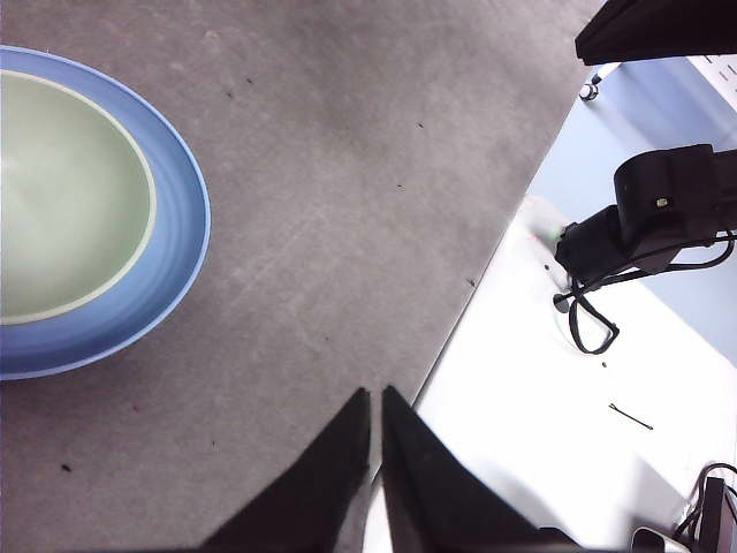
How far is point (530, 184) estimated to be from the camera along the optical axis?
0.563m

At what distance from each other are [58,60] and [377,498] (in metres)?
0.337

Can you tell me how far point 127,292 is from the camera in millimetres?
304

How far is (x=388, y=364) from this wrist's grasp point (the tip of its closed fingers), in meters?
0.265

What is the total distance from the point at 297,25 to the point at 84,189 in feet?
0.829

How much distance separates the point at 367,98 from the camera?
0.480 metres

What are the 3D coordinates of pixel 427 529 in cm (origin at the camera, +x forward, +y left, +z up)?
(6.9, -0.7, -3.3)

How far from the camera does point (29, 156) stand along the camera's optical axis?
30.6 centimetres

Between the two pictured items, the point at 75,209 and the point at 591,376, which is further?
the point at 591,376

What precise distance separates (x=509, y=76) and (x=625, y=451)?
16.41 inches

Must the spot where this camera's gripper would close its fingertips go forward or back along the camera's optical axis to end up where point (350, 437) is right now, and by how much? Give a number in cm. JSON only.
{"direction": "back", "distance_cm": 2.8}

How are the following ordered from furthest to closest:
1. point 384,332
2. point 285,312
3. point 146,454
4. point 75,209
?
point 384,332, point 285,312, point 75,209, point 146,454

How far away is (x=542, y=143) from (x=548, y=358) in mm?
257

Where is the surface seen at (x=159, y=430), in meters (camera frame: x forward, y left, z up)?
(0.298, 0.123, -0.087)

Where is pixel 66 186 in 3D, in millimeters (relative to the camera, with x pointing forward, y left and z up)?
(312, 184, 54)

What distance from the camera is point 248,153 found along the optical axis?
1.292 feet

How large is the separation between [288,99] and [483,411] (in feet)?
0.975

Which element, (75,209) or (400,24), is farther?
(400,24)

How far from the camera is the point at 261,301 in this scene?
1.172 ft

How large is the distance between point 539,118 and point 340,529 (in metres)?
0.601

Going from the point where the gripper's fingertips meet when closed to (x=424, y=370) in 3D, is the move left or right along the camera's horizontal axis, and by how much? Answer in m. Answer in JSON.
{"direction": "right", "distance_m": 0.035}

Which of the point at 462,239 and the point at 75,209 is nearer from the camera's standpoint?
the point at 75,209

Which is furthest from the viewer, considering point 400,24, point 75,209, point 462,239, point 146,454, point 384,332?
point 400,24

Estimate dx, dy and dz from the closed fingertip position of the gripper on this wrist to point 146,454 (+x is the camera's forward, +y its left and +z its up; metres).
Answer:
(0.168, 0.128, -0.068)

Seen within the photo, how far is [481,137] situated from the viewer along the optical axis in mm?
541

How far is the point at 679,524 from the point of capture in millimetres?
469

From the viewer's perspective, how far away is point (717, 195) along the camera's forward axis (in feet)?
1.329
